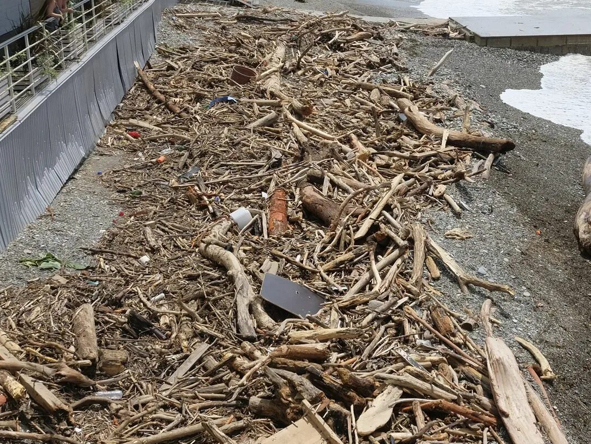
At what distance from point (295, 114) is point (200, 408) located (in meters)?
9.93

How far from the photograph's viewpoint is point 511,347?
32.4 feet

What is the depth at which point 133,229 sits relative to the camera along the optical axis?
1189cm

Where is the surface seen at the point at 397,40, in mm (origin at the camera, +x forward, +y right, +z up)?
(26239, 3459, 6133)

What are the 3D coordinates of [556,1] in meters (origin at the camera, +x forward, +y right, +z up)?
(51.18, 17.66, 14.86)

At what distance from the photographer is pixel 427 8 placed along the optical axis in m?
44.7

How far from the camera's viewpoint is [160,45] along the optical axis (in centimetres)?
2358

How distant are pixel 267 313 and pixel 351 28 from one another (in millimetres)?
17442

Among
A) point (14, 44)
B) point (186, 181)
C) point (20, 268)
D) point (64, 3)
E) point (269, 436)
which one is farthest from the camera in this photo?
point (64, 3)

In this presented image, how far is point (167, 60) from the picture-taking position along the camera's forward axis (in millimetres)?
21796

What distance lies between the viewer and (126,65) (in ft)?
64.2

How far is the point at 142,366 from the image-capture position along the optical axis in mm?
8751

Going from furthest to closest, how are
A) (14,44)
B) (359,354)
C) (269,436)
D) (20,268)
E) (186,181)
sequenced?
1. (14,44)
2. (186,181)
3. (20,268)
4. (359,354)
5. (269,436)

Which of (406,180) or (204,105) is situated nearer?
(406,180)

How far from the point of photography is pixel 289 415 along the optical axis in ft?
25.5

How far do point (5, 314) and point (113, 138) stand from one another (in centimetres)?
742

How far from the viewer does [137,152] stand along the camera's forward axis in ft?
51.3

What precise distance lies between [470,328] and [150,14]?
1646cm

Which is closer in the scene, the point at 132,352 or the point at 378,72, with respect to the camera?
the point at 132,352

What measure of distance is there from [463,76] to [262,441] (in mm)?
18099

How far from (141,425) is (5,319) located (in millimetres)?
2421

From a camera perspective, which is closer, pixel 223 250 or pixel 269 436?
pixel 269 436

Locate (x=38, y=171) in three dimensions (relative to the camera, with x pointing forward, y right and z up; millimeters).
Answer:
(12569, -3895, 794)
